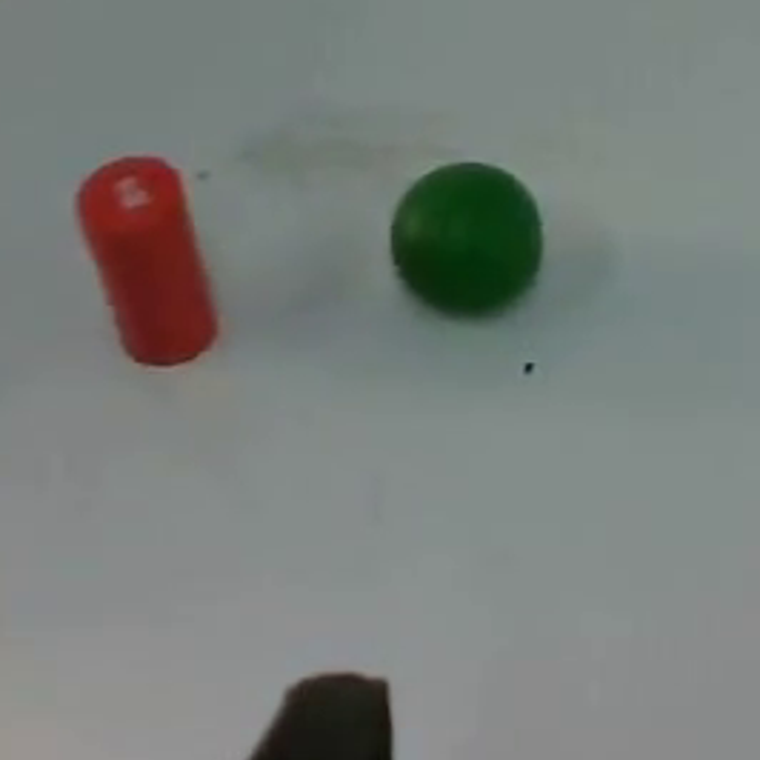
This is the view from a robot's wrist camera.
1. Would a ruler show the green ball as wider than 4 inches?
No.
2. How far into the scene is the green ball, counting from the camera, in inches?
The depth is 19.1 inches.
